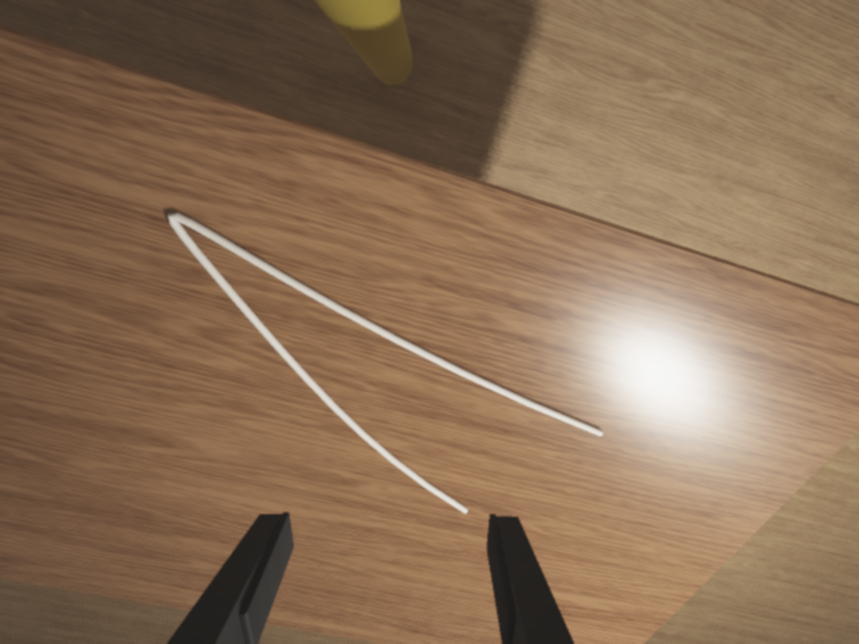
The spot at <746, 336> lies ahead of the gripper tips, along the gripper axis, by 24.1 centimeters.
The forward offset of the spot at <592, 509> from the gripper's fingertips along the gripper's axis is 26.4 centimeters.
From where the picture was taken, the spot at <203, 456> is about 42.8 centimeters away.
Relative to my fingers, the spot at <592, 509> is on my right.
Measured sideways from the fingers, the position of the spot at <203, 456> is 24.4 centimeters left.
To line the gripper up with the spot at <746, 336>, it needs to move 31.4 centimeters right.
